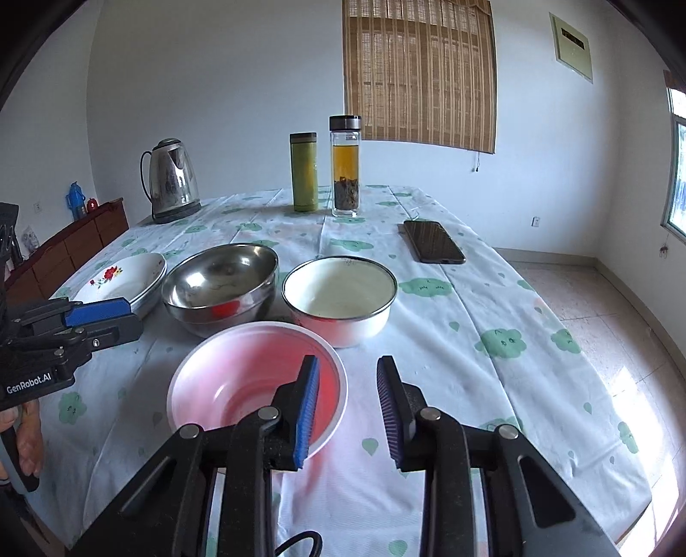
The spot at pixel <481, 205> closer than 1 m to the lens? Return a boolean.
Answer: false
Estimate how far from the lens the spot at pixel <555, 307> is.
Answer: about 1.5 m
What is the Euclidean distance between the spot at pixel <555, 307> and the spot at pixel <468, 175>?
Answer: about 1.2 m
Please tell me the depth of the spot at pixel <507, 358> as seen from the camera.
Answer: about 0.2 m
